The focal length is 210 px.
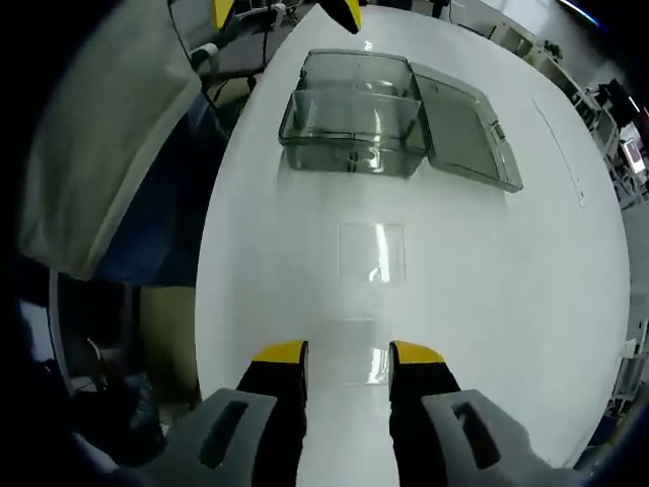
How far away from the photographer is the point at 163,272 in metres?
0.236

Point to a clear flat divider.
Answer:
(372, 252)

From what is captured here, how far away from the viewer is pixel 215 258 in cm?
16.6

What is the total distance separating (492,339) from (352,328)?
0.139 m

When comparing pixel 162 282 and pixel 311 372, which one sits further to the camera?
pixel 162 282

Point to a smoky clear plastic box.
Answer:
(350, 127)

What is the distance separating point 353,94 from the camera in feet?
0.479

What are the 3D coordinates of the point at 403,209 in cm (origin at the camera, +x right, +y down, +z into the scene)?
(5.4, -3.2, 17.9)

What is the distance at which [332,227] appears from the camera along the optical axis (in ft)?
0.570

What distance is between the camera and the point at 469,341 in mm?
154

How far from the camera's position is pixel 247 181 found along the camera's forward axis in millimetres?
182

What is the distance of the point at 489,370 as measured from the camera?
5.74 inches

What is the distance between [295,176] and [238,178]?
2.28 inches

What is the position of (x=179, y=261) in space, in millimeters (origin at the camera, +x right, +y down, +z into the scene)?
(-254, 24, 268)

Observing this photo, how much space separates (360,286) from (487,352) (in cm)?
14.4

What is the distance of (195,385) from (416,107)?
1.334 metres

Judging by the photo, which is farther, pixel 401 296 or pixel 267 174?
pixel 267 174

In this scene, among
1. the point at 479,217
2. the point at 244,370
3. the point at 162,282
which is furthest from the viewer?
the point at 162,282

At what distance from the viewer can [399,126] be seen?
0.178 meters
